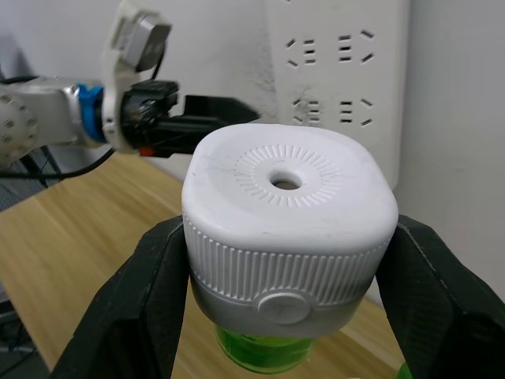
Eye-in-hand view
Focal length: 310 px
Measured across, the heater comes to 5.1 centimeters.
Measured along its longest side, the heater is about 8.3 centimeters.
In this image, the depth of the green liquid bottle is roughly 10.0 centimeters.
